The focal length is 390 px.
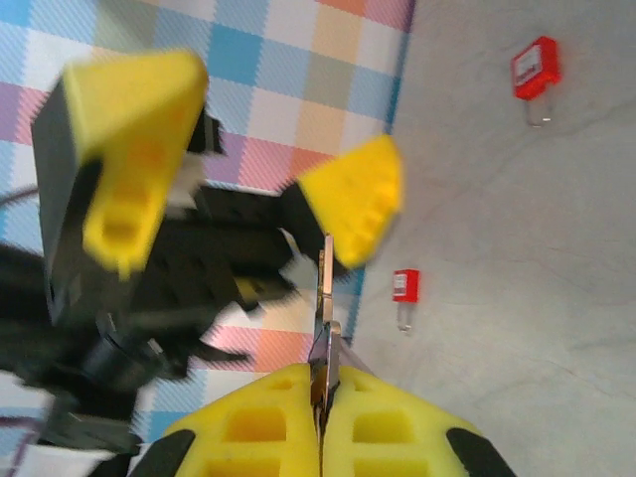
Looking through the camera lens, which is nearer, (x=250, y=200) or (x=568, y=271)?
(x=250, y=200)

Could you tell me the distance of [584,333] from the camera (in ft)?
1.01

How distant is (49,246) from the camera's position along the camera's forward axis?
105 millimetres

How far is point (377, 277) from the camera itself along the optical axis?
673 mm

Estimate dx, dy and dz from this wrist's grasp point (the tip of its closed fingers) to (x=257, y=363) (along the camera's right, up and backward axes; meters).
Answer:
(-0.109, -0.204, -0.662)

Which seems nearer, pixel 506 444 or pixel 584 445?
pixel 584 445

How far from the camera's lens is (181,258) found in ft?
0.53

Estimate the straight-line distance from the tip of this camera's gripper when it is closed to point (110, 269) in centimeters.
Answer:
7.0

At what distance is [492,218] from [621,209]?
0.14 metres

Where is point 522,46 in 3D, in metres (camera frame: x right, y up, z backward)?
(0.227, 0.211, -0.421)

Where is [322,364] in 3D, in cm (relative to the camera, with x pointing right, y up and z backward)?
(0.2, -2.7, -8.4)

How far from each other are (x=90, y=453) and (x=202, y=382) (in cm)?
49.1

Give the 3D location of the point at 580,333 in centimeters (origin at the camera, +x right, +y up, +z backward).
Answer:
(21.5, -7.5, -31.0)

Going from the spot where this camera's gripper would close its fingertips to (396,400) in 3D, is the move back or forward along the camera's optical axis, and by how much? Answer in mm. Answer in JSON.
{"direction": "back", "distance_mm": 21}

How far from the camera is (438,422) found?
6.5 cm

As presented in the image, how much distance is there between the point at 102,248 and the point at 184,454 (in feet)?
0.23

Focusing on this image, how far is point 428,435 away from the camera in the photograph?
6.1 centimetres

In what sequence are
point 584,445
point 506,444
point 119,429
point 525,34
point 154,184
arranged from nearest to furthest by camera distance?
point 154,184, point 119,429, point 584,445, point 506,444, point 525,34

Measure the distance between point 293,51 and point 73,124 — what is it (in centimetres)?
68.2

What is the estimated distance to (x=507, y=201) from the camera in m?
0.41

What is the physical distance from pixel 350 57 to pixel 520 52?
37.1 centimetres

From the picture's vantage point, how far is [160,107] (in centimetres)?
9.8

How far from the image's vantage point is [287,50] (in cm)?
69.9

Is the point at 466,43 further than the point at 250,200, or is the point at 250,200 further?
the point at 466,43

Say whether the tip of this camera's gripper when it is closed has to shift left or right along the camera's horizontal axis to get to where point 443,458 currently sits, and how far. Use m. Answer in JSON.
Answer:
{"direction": "right", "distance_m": 0.017}

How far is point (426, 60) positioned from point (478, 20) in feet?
0.39

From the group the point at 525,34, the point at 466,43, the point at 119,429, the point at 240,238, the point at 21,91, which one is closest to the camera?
the point at 240,238
